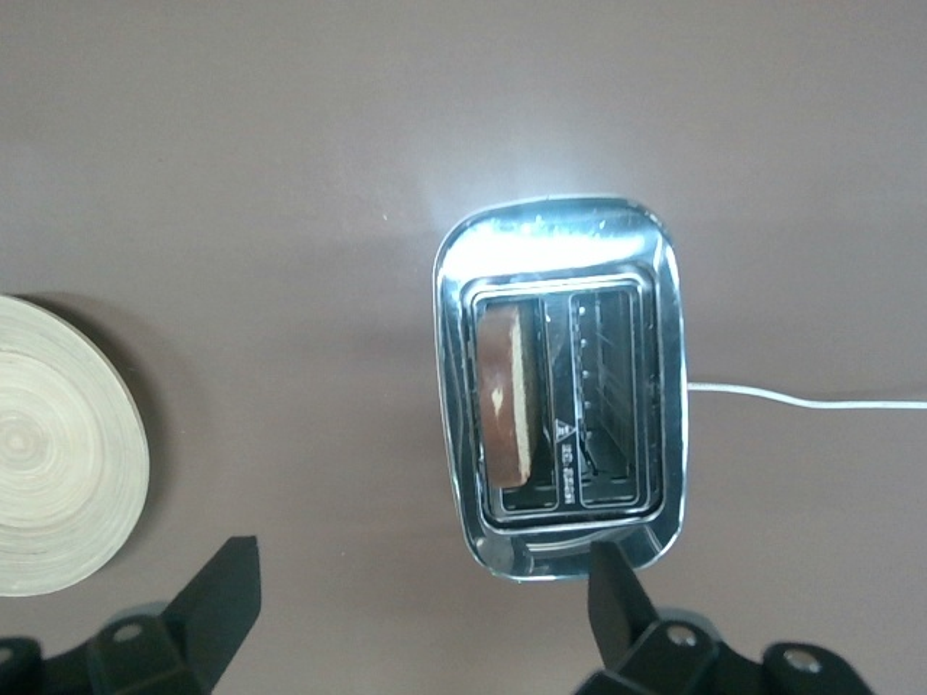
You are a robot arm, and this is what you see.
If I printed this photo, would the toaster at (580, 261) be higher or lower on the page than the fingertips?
higher
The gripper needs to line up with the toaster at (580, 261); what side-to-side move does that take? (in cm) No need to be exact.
right: 8
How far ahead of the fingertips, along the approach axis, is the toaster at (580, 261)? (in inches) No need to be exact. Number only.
7
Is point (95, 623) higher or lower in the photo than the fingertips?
lower
